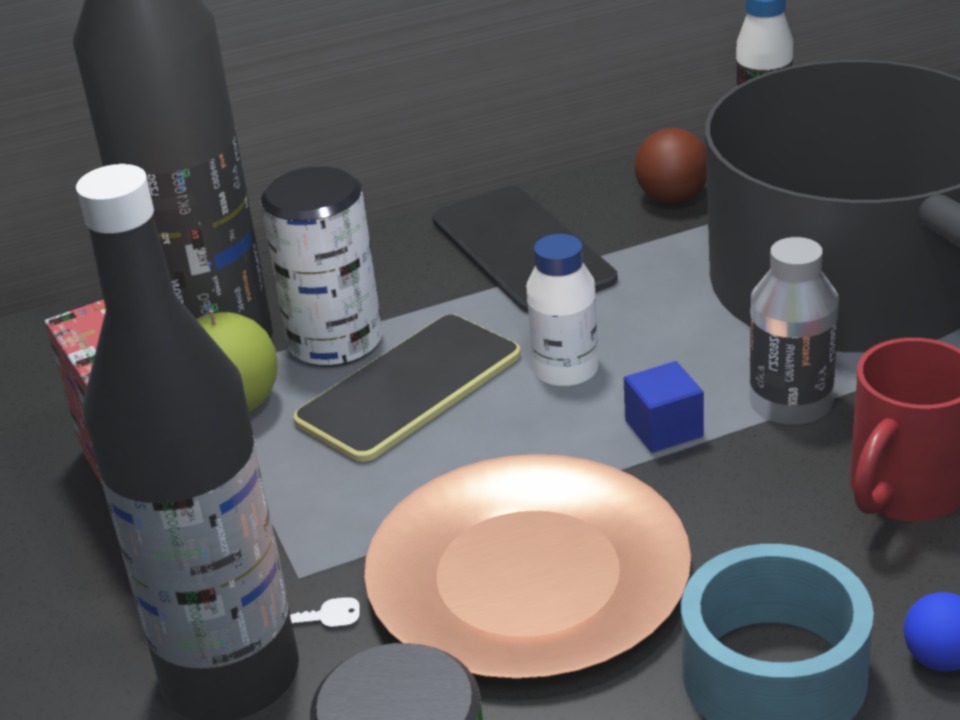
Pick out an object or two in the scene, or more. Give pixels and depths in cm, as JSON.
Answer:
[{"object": "ball", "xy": [935, 631], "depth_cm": 81.9}, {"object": "cube", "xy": [664, 406], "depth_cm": 98.5}]

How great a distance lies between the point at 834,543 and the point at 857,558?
17mm

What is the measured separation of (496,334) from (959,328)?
1.007 feet

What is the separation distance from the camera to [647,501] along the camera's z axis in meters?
0.95

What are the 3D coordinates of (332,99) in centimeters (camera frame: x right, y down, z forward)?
(-13.4, -23.7, 149.1)

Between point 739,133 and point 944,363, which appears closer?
point 944,363

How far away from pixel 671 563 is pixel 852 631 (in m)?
0.13

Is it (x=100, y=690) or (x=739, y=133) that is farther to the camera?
(x=739, y=133)

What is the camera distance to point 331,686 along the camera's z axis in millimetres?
820

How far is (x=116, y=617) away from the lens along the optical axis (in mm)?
924

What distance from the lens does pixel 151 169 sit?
3.345ft

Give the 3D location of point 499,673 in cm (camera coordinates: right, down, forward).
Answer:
(1.0, 16.2, 84.5)

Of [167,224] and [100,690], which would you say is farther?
[167,224]

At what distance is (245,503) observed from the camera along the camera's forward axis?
2.598ft

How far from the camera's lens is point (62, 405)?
1096 mm

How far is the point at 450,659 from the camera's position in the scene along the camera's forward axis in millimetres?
828

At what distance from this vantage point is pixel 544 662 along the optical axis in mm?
850

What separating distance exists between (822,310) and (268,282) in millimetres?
427
